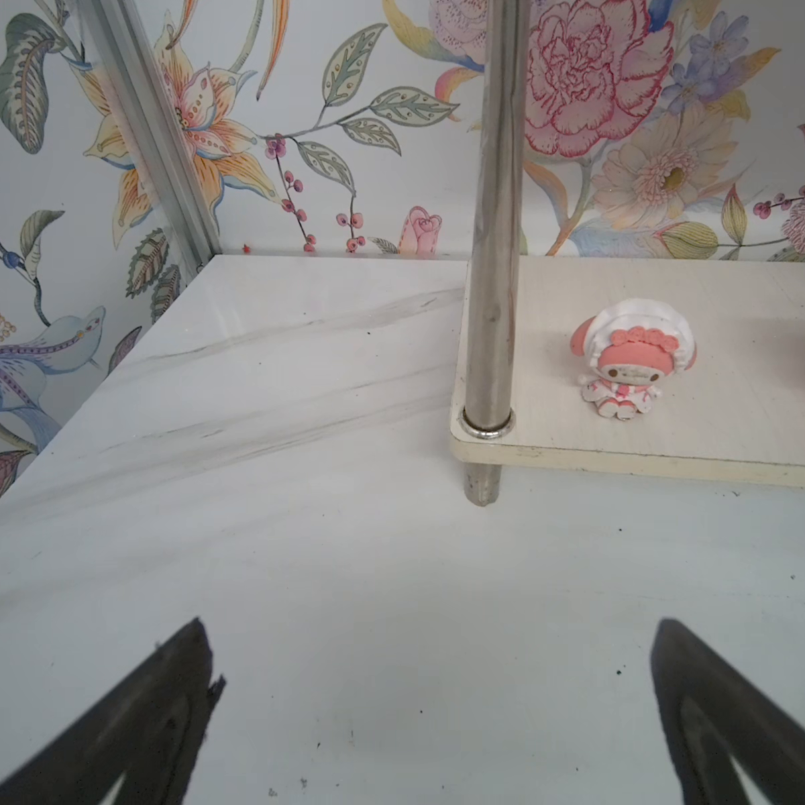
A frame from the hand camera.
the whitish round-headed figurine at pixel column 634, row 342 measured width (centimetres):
4.4
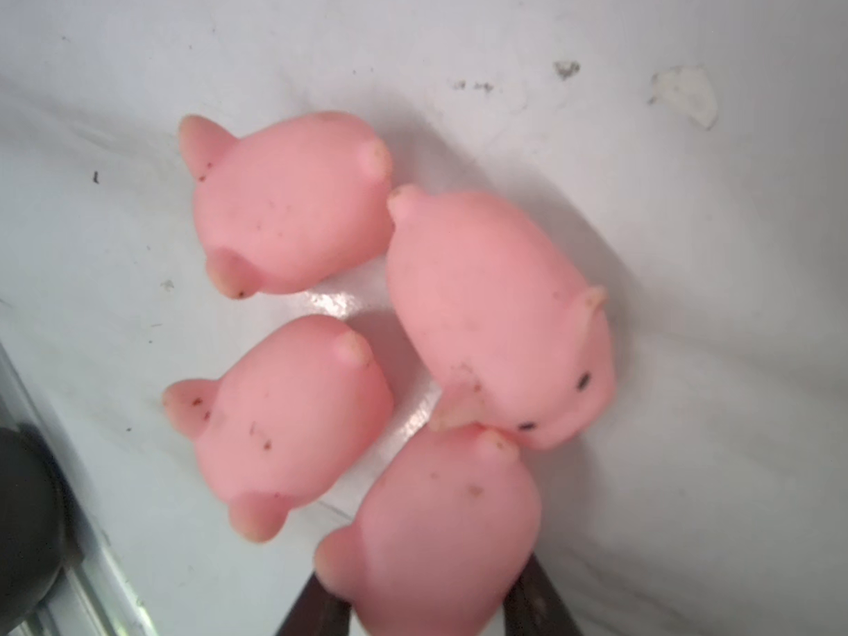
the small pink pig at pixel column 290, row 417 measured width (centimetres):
4.1
